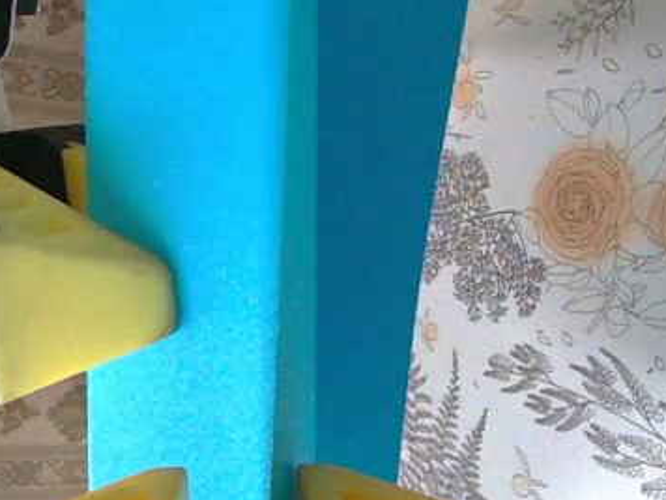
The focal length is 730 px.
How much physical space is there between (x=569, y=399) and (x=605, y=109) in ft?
0.33

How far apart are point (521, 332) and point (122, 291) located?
18.9cm

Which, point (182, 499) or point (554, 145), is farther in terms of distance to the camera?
point (554, 145)

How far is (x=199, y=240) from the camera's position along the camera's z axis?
0.418ft

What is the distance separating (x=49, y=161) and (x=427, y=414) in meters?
0.21

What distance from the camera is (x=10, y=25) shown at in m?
0.18

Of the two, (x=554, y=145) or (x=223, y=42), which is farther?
(x=554, y=145)

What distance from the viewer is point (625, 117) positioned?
252mm

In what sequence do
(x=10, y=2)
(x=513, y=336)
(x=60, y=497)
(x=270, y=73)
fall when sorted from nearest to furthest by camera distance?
(x=270, y=73), (x=10, y=2), (x=513, y=336), (x=60, y=497)

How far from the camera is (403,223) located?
17.8cm

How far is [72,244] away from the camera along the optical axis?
132mm

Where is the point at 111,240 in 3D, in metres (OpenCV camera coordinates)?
(-0.042, -0.002, 0.136)

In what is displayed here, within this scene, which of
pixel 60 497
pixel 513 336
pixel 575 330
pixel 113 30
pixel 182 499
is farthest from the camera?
pixel 60 497

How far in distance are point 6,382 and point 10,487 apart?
73.2 centimetres

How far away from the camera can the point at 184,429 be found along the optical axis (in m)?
0.14

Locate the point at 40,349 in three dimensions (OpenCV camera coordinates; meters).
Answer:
(-0.054, 0.018, 0.130)

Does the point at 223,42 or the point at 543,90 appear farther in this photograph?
the point at 543,90

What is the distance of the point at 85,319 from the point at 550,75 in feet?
0.68

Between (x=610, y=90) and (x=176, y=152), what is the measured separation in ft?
0.59

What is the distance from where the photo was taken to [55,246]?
0.426ft

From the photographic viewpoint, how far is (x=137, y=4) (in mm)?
128

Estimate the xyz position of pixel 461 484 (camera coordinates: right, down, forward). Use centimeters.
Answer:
(5.0, 9.4, 30.7)

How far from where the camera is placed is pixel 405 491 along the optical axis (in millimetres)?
83
